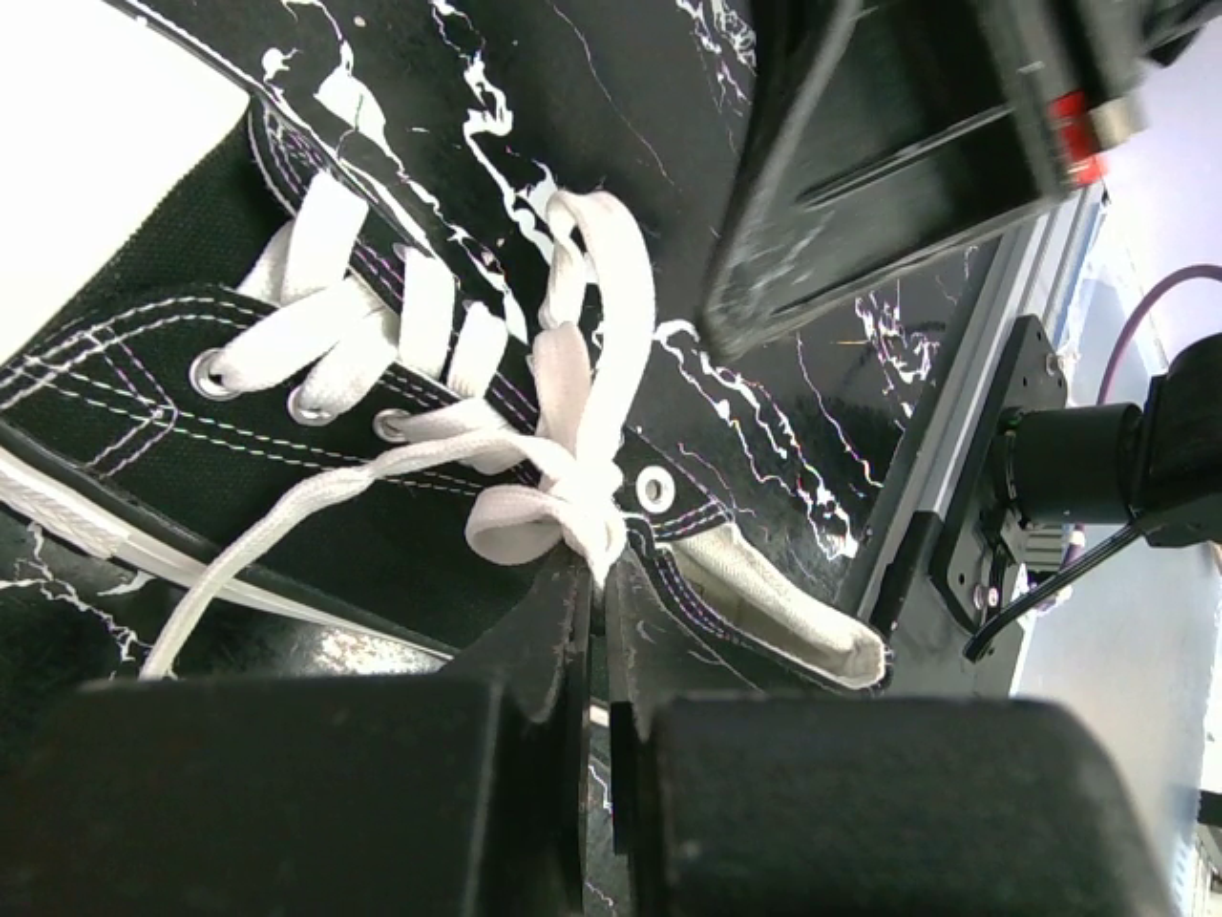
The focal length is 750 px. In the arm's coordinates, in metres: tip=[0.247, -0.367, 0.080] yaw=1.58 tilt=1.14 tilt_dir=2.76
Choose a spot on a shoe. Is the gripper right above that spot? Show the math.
Shoe: pixel (231, 371)
Going straight down, the gripper lands at: (510, 561)
Offset right in the picture ≈ -0.067 m
Offset up in the picture ≈ 0.032 m
Picture right, in the arm's axes = (cos(yaw), sin(yaw)) = (cos(1.58), sin(1.58)) = (-0.009, 1.000)
Picture up, in the arm's axes = (-sin(yaw), cos(yaw)) = (-1.000, -0.009)
Move = offset right × picture right + offset up × picture up = -0.067 × (-0.009, 1.000) + 0.032 × (-1.000, -0.009) = (-0.031, -0.067) m
Goal = tip + move = (0.247, -0.367) + (-0.031, -0.067) = (0.216, -0.434) m
Distance to move = √((-0.031)² + (-0.067)²) = 0.074 m
Lined up (within 0.02 m)? 0.074 ≥ 0.02, so no
